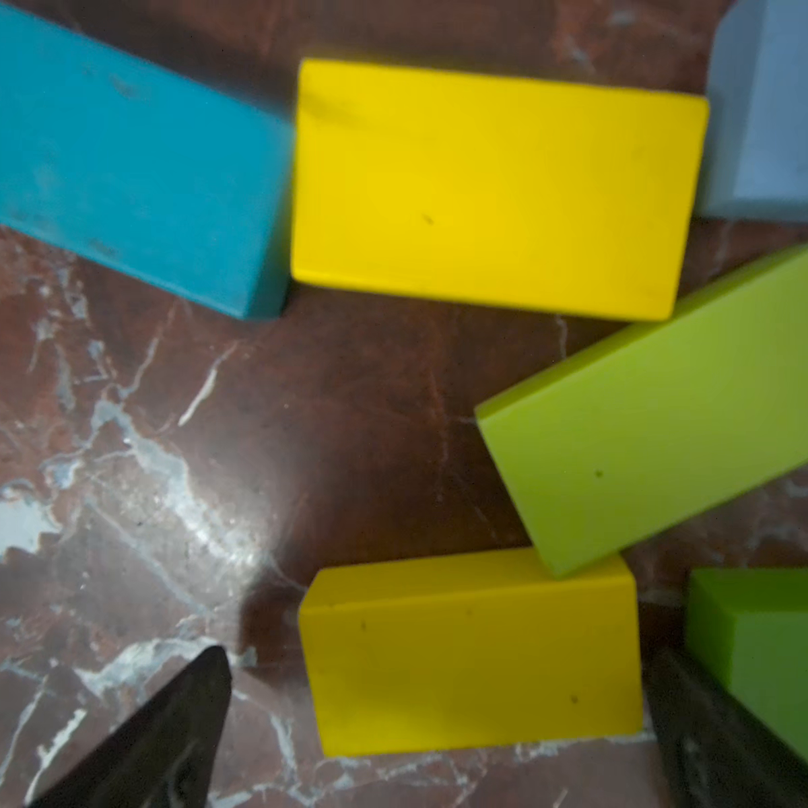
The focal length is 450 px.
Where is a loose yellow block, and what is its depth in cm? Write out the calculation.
Location: (472, 699)
Opposite edges: (306, 663), (636, 637)
Size in pixels = √((636 − 306)² + (663 − 637)²) = 331 px
Actual size ≈ 6.0 cm
Depth = focal length × actual size / size in pixels = 450 × 6.0 / 331 = 8.2 cm
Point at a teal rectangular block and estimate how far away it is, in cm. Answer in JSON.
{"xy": [87, 153], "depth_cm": 7.1}
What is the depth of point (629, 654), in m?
0.081
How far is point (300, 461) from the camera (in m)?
0.093
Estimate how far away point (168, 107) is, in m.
0.069
